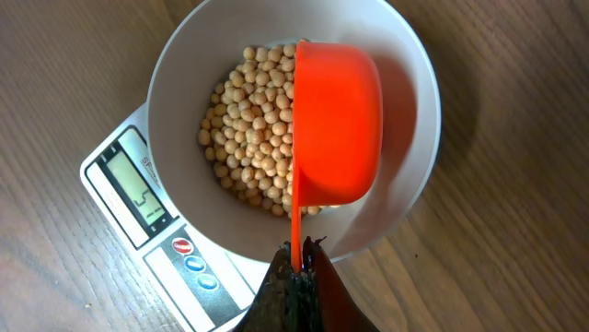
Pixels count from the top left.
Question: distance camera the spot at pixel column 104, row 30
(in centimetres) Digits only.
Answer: 21.2

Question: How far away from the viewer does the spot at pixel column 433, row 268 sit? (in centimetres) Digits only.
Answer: 19.5

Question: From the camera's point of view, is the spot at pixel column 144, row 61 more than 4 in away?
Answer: yes

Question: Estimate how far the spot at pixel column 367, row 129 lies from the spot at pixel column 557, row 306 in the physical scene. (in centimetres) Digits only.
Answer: 19.4

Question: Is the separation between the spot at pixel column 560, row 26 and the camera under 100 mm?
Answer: no

